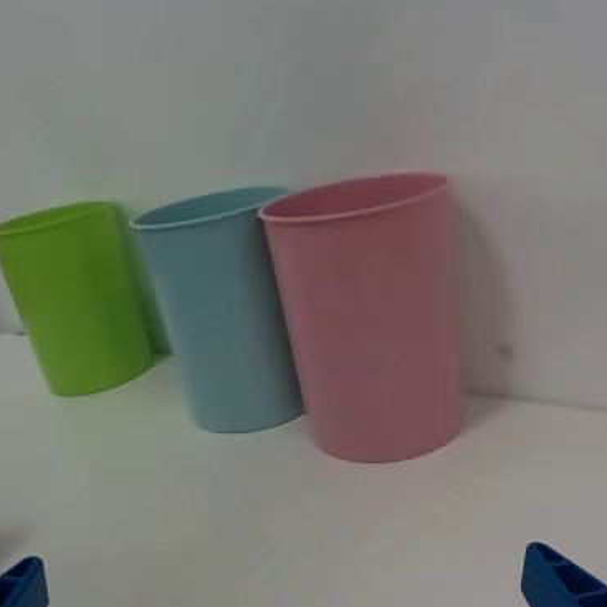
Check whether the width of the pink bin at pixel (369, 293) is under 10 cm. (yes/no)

No

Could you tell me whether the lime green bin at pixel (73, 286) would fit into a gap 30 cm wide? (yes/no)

Yes

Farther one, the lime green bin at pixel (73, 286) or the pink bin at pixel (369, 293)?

The lime green bin

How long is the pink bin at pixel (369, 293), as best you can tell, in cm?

Roughly 24.9 cm

